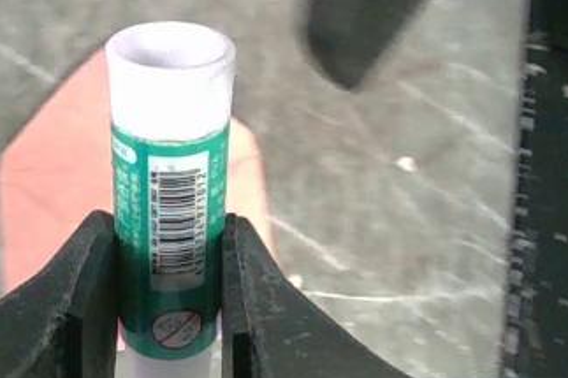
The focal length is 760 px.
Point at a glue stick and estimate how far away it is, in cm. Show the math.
Position in the image: (169, 58)
Opposite edges: (115, 212), (224, 212)
Span in pixels = 224 - 115 = 109 px
Physical span ≈ 1.8 cm
Depth = focal length · physical span / span in pixels = 760 · 1.8 / 109 = 12.6 cm
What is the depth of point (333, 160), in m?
0.49
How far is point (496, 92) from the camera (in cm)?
51.6
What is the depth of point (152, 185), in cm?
12.0
